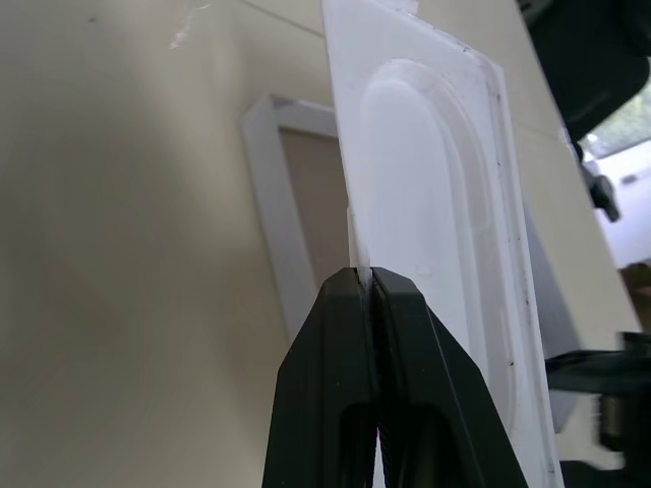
Which one is more in the foreground, the spot at column 347, row 270 or the spot at column 202, row 74? The spot at column 347, row 270
is the spot at column 238, row 228 more distant from the lens than the spot at column 367, row 341
(yes/no) Yes
What's the distance to the spot at column 534, row 430 from the camera position (mm)? 157 millimetres
